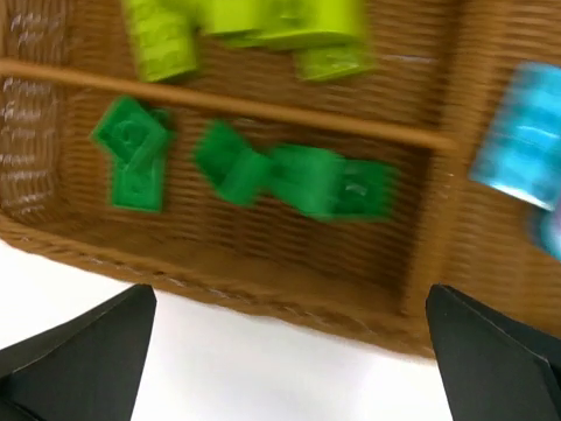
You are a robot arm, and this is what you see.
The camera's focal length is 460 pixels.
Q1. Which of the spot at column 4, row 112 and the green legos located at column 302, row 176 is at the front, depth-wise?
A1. The green legos located at column 302, row 176.

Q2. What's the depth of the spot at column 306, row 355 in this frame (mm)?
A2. Roughly 300 mm.

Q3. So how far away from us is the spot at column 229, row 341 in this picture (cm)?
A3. Roughly 31.4 cm.

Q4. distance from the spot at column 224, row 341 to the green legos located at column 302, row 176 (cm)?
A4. Roughly 14.4 cm.

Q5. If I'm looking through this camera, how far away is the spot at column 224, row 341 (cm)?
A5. Roughly 31.5 cm.

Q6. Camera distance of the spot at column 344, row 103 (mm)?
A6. Roughly 272 mm.

